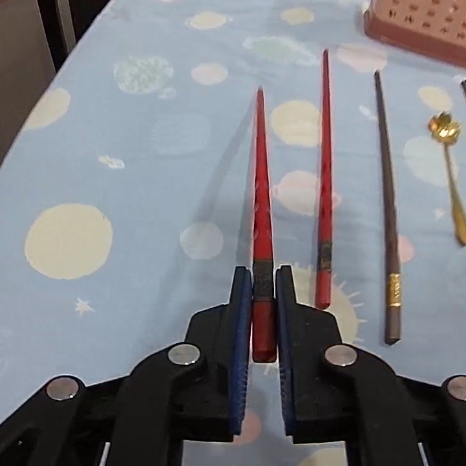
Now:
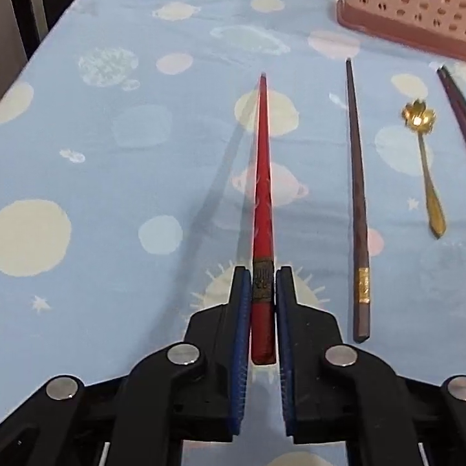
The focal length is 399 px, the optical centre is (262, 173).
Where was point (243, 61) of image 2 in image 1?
[275, 72]
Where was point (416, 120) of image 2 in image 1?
[442, 132]
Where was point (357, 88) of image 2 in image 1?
[385, 100]
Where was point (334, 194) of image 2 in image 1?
[366, 203]
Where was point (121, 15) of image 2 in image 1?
[154, 23]
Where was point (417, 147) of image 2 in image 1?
[443, 158]
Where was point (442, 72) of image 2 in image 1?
out of view
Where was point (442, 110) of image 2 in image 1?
out of view
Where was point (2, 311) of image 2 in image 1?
[44, 313]
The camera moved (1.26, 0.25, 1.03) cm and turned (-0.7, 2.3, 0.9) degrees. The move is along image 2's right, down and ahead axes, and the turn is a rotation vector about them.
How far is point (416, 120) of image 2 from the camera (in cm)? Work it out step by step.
In image 1: (442, 132)
Lens distortion: too large to triangulate
Depth by eye ≈ 29.0 cm
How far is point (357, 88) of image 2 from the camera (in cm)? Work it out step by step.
In image 1: (385, 100)
Lens distortion: too large to triangulate
Depth by eye ≈ 31.3 cm
